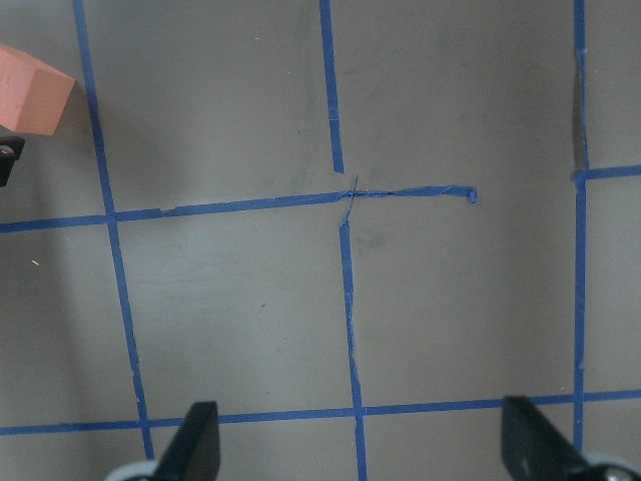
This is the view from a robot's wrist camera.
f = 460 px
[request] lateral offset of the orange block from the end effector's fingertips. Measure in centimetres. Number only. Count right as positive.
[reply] -27.6
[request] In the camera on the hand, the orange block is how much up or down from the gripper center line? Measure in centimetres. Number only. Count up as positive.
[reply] 17.0
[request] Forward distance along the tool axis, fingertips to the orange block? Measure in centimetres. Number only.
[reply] 27.8
